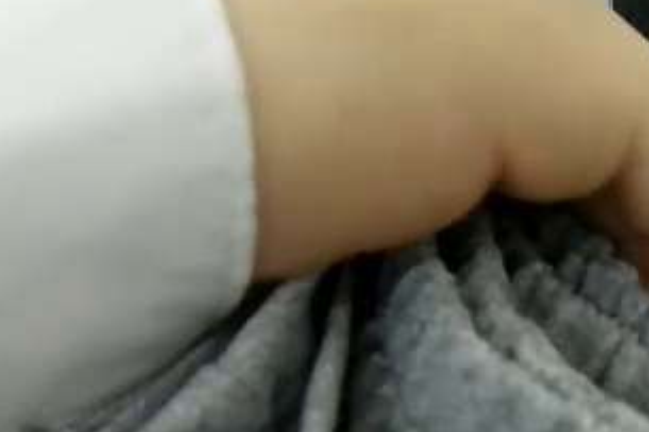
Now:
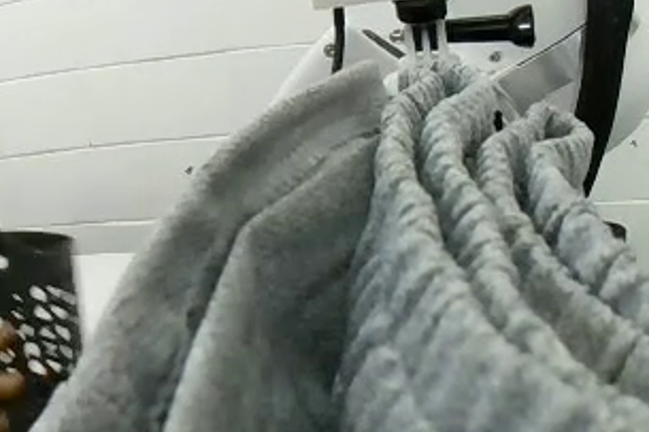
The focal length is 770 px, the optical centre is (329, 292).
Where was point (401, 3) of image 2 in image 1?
moved
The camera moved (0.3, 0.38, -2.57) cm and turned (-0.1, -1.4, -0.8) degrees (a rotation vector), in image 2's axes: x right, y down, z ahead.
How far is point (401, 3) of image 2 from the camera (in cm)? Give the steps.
Same point in image 1: it moved, so can't triangulate
Estimated depth: about 27.7 cm
